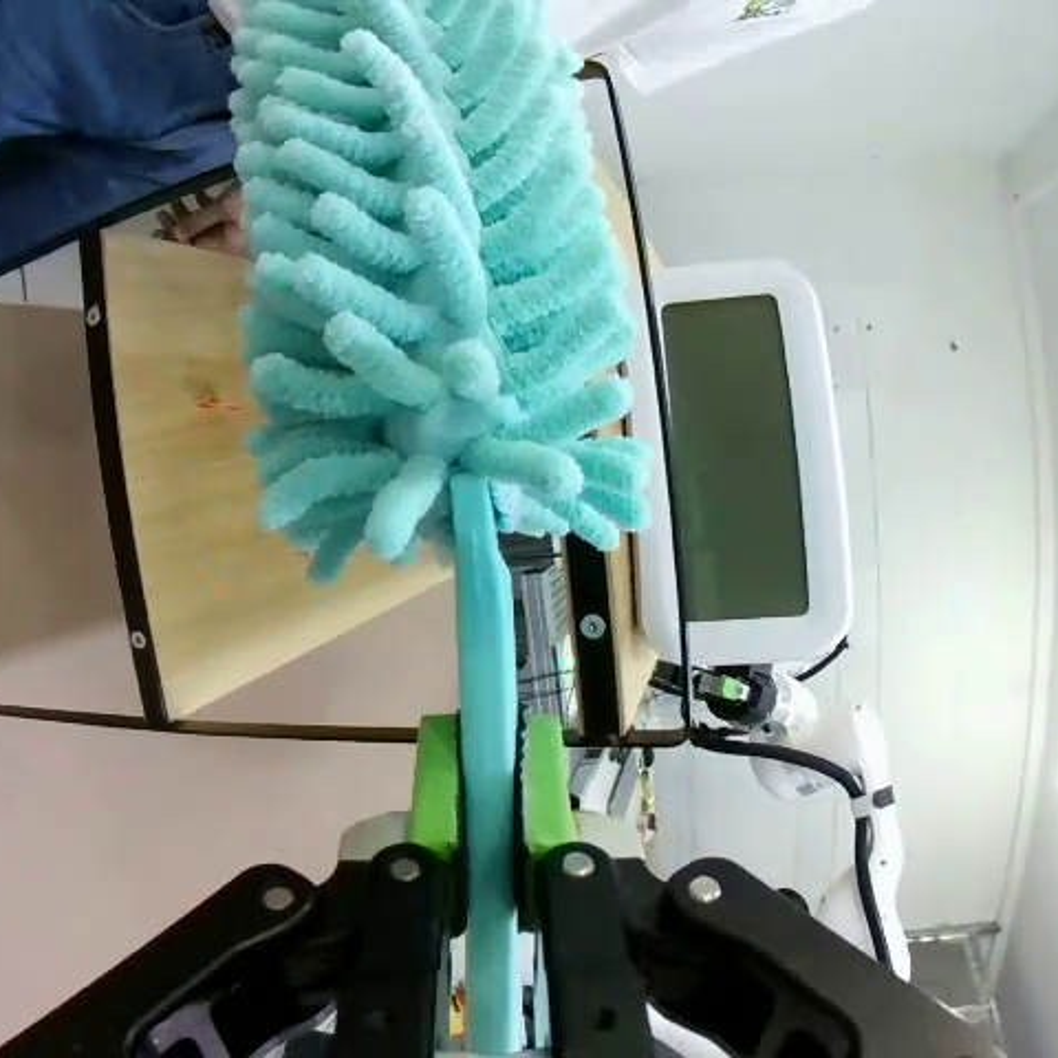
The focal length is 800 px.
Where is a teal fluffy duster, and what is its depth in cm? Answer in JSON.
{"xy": [435, 325], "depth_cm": 12.7}
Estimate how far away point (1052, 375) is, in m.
2.430
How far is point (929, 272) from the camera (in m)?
2.679
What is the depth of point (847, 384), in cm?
292.7
